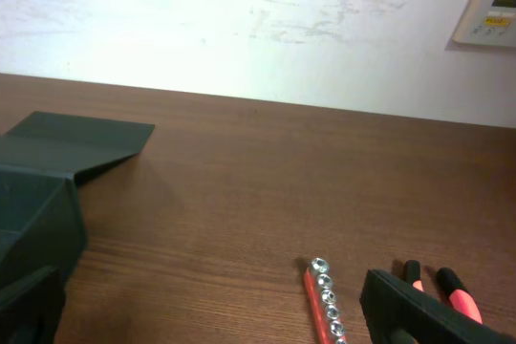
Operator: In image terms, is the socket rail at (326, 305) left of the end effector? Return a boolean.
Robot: false
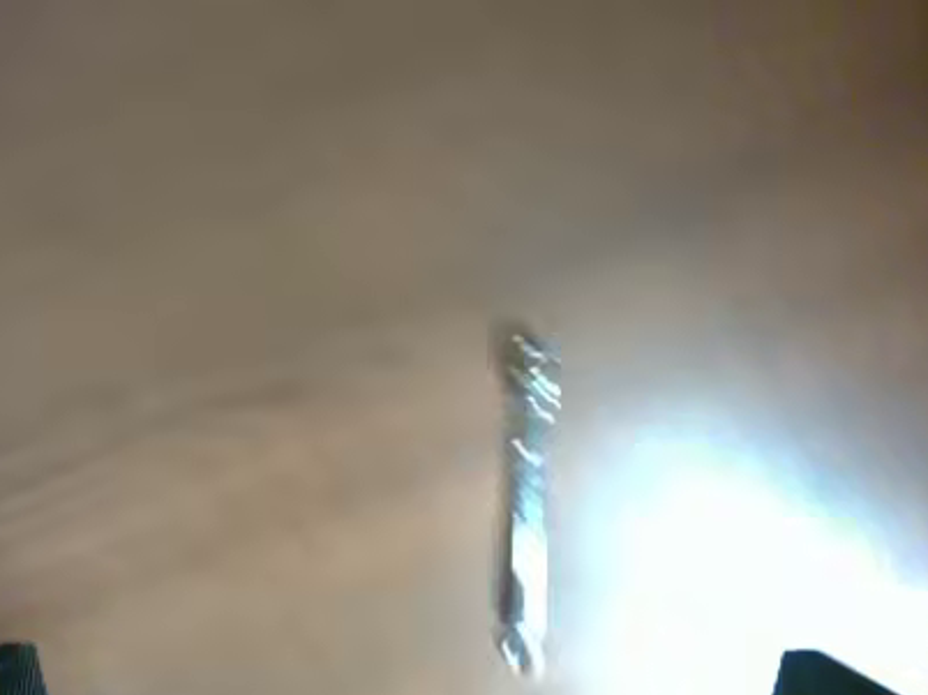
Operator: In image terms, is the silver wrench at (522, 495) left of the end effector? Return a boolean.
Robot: false
